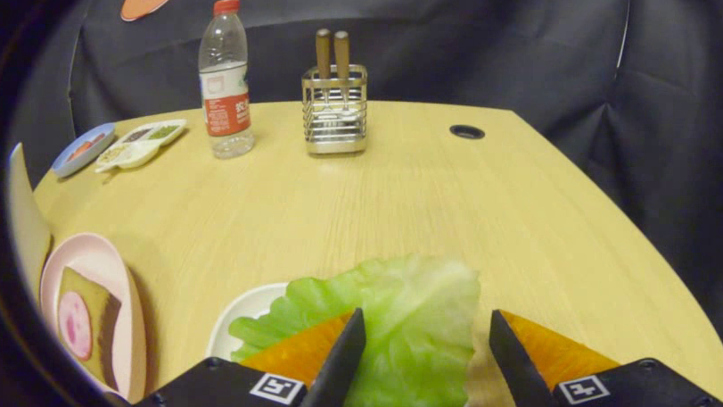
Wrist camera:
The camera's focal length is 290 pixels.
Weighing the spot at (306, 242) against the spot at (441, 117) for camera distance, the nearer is the spot at (306, 242).
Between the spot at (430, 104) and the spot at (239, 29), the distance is 0.42 meters.
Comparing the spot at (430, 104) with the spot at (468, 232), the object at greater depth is the spot at (430, 104).
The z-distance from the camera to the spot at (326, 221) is 0.26 meters.
